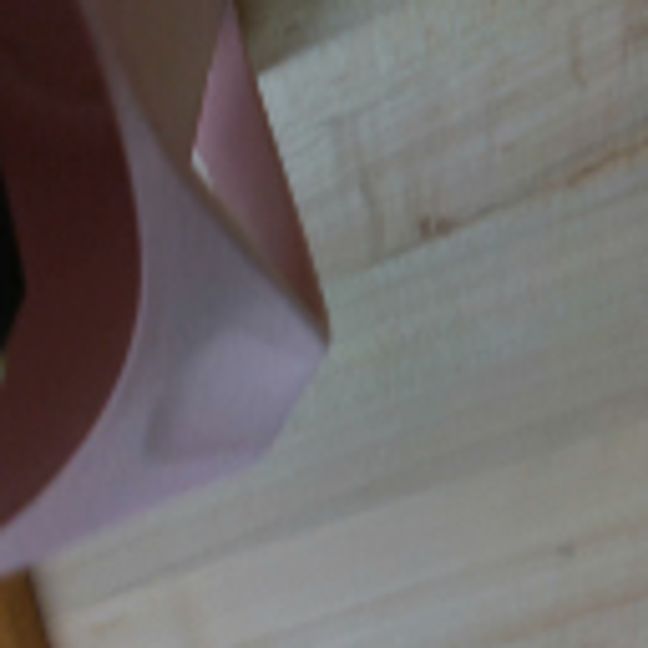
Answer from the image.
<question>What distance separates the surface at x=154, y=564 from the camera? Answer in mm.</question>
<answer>That's 225 millimeters.</answer>
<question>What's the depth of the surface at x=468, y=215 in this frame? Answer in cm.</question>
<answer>17.5 centimeters.</answer>
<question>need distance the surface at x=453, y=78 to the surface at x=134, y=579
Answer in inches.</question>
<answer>6.6 inches</answer>
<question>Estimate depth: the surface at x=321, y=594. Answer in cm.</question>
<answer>Roughly 23.4 centimeters.</answer>
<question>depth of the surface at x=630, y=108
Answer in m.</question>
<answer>Close to 0.165 meters.</answer>
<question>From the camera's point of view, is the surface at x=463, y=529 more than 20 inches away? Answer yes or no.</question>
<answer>No.</answer>
